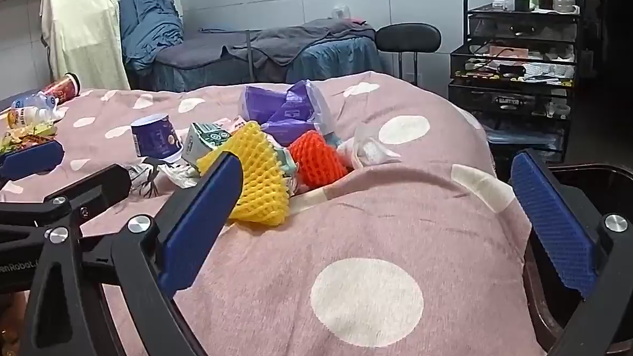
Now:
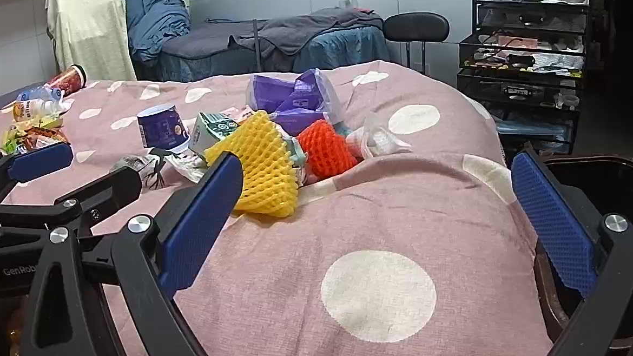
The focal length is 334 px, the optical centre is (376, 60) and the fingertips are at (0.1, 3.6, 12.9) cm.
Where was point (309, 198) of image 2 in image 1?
[300, 208]
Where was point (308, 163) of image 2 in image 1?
[298, 173]
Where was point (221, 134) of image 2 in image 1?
[213, 144]
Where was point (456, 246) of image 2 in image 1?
[444, 254]
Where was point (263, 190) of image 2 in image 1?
[255, 199]
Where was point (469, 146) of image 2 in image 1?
[458, 156]
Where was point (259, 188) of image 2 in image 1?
[251, 197]
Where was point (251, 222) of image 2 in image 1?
[243, 230]
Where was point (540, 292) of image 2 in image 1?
[529, 299]
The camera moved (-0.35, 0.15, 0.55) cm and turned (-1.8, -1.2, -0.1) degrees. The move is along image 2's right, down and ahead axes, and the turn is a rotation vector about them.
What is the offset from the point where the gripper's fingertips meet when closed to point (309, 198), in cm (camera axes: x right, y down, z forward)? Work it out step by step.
In image 1: (300, 208)
Lens distortion: too large to triangulate
Depth ~ 31.9 cm
Right of the camera ~ -6.9 cm
Down from the camera ~ 14.2 cm
Offset = (right, down, depth) - fingertips = (-6.9, 14.2, 31.9) - (0.1, 3.6, 12.9) = (-7.0, 10.6, 19.0) cm
Would closing now pinch that exact spot? no
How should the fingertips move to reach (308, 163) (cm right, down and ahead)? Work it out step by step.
In image 1: (298, 173)
Lens distortion: small
With the camera's turn undone = (298, 173) rotated by (1.8, 1.2, 0.1) degrees = (306, 161)
Parallax in x = 306 - 308 = -2 px, too small to triangulate
Depth ~ 34.0 cm
Right of the camera ~ -7.3 cm
Down from the camera ~ 11.0 cm
Offset = (right, down, depth) - fingertips = (-7.3, 11.0, 34.0) - (0.1, 3.6, 12.9) = (-7.4, 7.4, 21.1) cm
Would closing now pinch that exact spot? no
